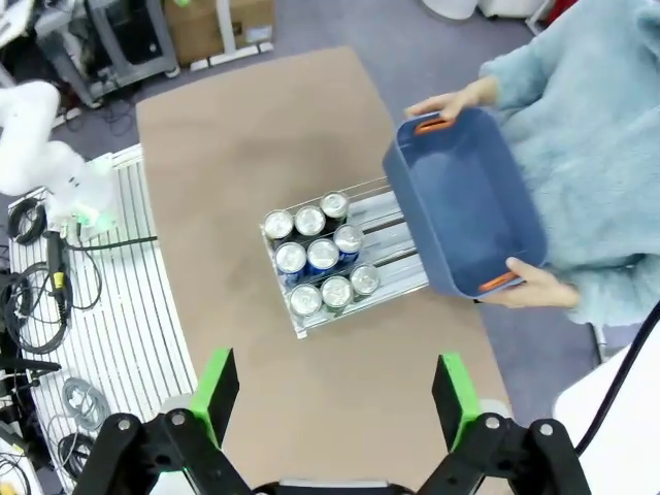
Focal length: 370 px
Tell me which of the surface at (211, 218) and the surface at (215, 46) is more distant from the lens. Answer in JSON. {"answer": "surface at (215, 46)"}
The surface at (254, 470) and the surface at (499, 357): which is further from the camera? Answer in JSON. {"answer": "surface at (499, 357)"}
In this picture, how far from the camera is the surface at (474, 275) in mm? Answer in JSON. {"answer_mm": 586}
Find the distance between the surface at (15, 305) and the camera. Use mm. Answer in JSON. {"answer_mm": 752}
What distance separates the surface at (565, 446) from the camera in mm? Answer in JSON. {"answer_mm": 75}
How far is the surface at (565, 446) from the surface at (211, 218) in mm? Answer in JSON. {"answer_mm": 762}
